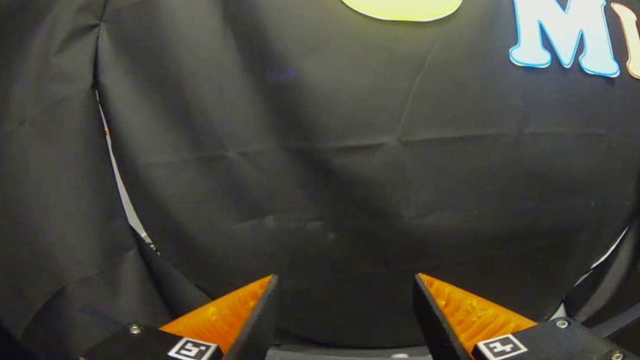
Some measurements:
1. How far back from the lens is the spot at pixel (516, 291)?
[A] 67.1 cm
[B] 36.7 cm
[A] 67.1 cm
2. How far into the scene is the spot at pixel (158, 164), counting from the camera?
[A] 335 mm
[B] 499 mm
[B] 499 mm
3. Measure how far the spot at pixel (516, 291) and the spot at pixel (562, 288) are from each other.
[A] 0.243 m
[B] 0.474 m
[A] 0.243 m
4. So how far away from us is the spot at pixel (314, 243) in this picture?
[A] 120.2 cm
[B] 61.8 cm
[B] 61.8 cm
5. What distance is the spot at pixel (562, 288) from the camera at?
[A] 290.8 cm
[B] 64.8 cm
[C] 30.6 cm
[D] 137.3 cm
[B] 64.8 cm
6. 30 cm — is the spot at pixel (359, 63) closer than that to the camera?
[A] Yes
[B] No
[B] No
